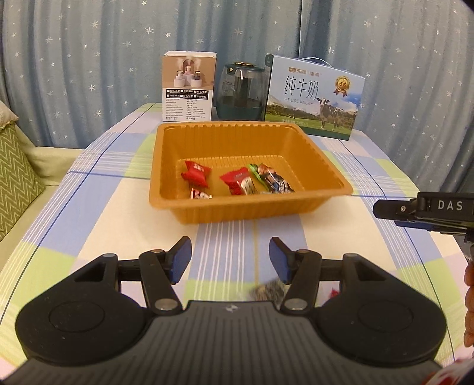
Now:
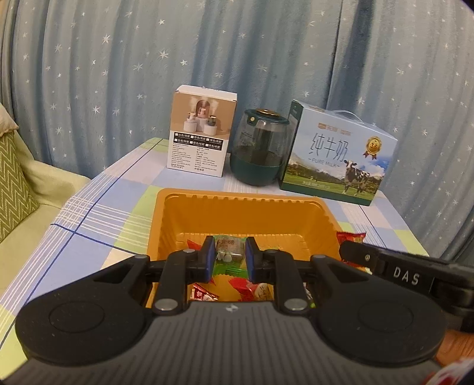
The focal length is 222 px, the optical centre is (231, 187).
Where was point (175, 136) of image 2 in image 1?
[167, 92]
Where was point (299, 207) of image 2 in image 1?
[276, 130]
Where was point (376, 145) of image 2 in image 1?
[345, 83]
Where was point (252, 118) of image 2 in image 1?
[231, 69]
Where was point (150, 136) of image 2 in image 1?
[143, 103]
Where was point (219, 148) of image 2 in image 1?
[206, 98]
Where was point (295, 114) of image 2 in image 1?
[269, 64]
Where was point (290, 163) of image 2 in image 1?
[269, 104]
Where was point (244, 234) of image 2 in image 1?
[232, 157]
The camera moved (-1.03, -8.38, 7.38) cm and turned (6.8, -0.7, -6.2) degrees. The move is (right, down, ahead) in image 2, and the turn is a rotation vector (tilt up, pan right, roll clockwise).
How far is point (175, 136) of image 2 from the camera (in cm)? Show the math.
Same point in image 1: (167, 92)
Lens distortion: too large to triangulate
Depth by eye ≈ 47.4 cm
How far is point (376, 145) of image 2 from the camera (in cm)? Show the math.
Same point in image 1: (345, 83)
Lens distortion: too large to triangulate
Depth by eye ≈ 45.0 cm
